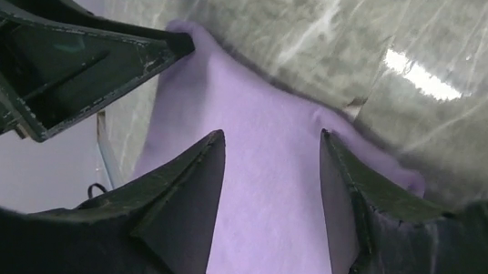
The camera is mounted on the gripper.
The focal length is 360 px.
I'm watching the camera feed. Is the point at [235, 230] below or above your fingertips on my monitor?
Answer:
below
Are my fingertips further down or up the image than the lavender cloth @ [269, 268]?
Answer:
up
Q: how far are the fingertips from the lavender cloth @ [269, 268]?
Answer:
around 9.1cm
